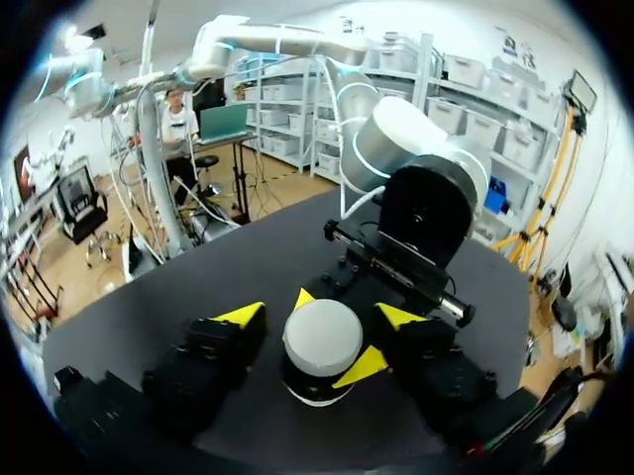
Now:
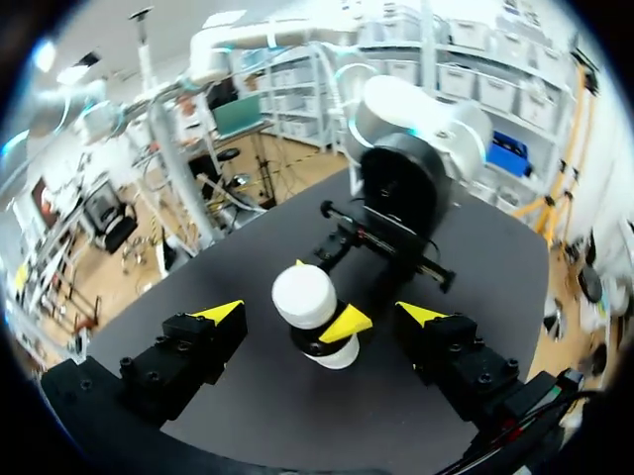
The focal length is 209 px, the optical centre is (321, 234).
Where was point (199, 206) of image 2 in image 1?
[171, 209]
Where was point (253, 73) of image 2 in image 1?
[243, 83]
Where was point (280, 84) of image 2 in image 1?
[268, 98]
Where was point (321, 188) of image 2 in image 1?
[305, 208]
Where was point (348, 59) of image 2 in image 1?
[351, 78]
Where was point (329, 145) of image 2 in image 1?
[307, 167]
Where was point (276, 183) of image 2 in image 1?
[251, 198]
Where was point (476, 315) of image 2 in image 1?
[463, 345]
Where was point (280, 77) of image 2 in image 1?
[269, 91]
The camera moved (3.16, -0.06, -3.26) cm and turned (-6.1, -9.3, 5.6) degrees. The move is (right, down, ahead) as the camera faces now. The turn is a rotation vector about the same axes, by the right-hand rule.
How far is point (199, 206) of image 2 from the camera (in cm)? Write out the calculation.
In image 1: (171, 209)
Lens distortion: too large to triangulate
Depth ≈ 117.2 cm
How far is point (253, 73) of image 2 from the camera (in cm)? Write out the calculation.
In image 1: (243, 83)
Lens distortion: too large to triangulate
Depth ≈ 272.3 cm
